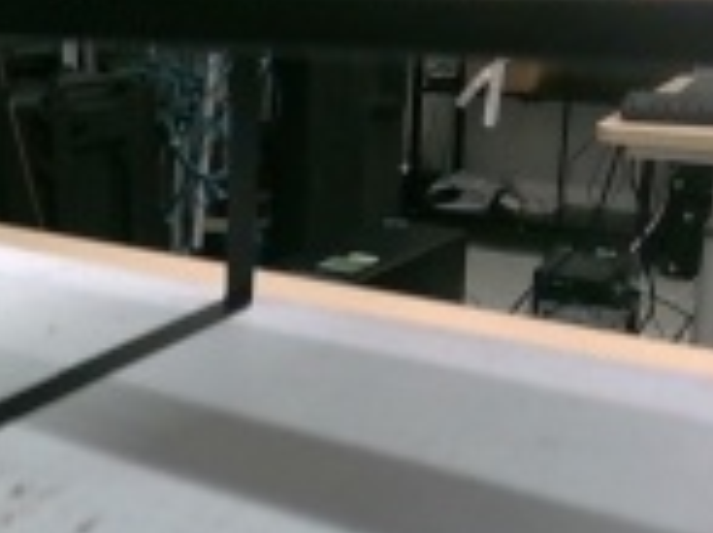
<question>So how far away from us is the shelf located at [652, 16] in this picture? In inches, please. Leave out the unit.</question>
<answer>7.4</answer>
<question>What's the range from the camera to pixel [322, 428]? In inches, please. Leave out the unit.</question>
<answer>14.4</answer>
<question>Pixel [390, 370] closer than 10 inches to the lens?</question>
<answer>no</answer>
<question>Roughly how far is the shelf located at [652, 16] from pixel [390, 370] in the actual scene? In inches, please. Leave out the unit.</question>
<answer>9.6</answer>
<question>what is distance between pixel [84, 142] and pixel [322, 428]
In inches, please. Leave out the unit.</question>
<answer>69.3</answer>
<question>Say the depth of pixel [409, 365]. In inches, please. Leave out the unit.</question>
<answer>16.7</answer>
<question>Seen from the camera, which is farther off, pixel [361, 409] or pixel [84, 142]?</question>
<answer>pixel [84, 142]</answer>
